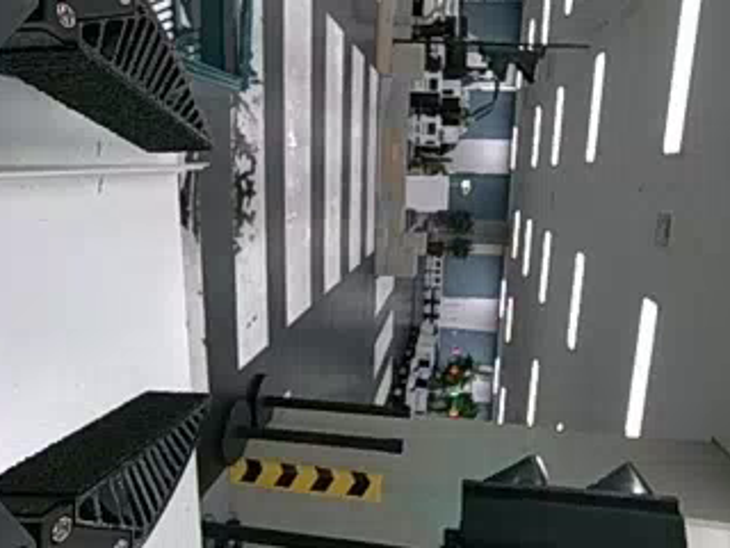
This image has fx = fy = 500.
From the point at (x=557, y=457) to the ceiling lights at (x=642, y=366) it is 1.7 m.
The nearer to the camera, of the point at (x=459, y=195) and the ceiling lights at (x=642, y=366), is the ceiling lights at (x=642, y=366).
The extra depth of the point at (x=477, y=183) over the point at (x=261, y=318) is 8.5 m.
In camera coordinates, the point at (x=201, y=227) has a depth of 2.2 m.
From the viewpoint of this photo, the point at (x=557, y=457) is 2.7 m away.
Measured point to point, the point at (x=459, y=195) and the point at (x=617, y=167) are 6.6 m apart.
